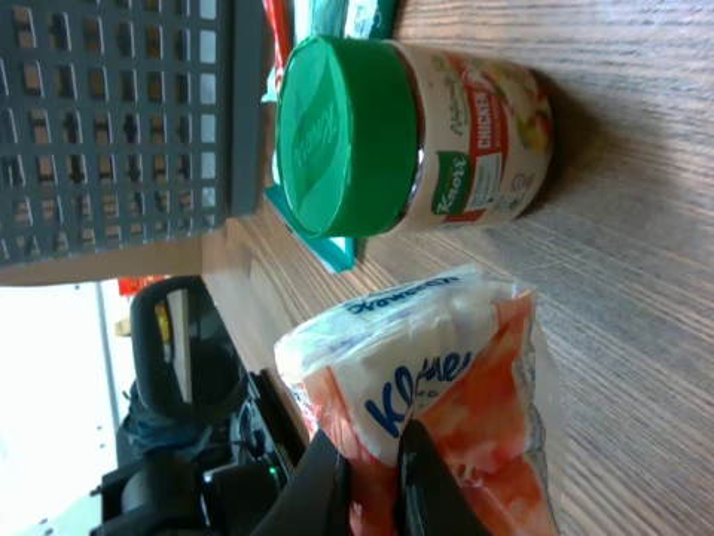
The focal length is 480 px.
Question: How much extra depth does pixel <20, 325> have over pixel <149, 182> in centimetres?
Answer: 202.7cm

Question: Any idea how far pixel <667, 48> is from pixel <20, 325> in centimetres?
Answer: 297.5cm

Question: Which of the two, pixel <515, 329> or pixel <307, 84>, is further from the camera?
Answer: pixel <307, 84>

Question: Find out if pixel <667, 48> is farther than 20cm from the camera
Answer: no

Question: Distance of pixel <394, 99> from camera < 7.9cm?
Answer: no

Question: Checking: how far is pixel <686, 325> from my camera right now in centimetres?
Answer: 13.7cm

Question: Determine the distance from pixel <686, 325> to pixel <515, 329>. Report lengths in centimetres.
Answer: 7.2cm

